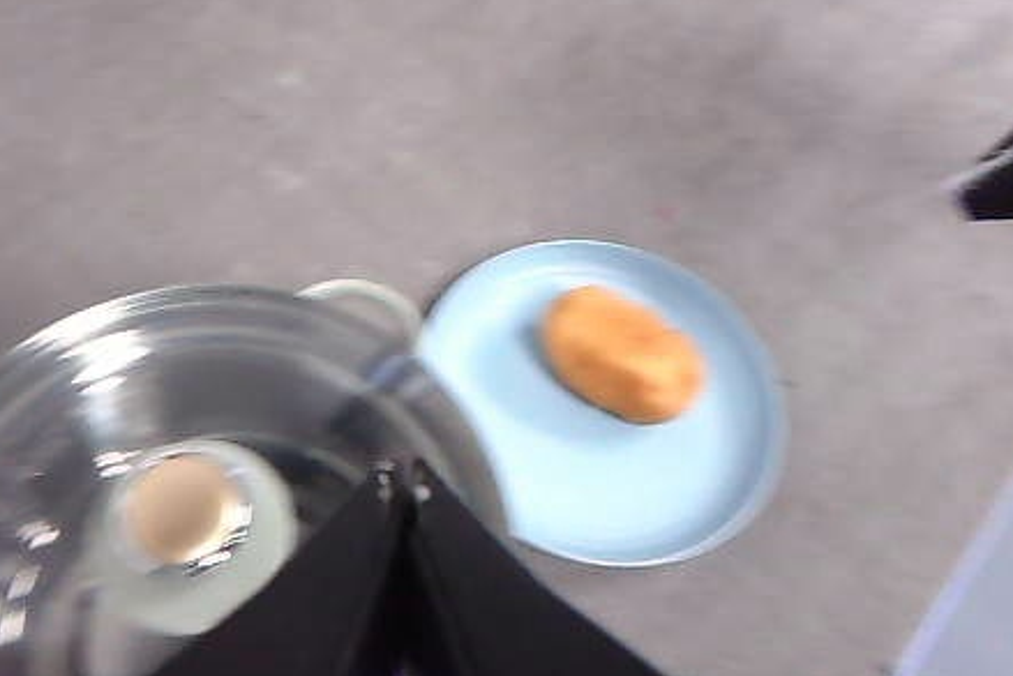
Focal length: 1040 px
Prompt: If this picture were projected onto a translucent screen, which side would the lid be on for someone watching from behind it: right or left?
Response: Right

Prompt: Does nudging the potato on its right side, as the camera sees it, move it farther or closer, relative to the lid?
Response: Closer

